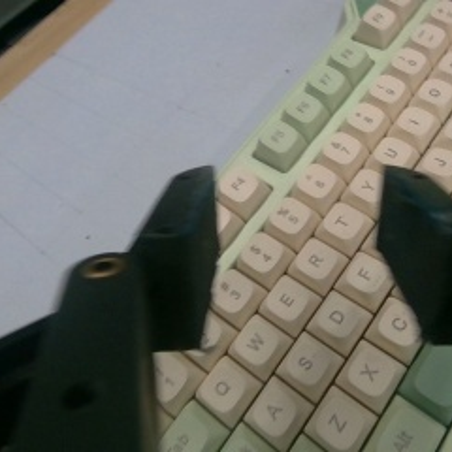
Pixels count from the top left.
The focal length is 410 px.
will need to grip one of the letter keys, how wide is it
1.6 centimeters
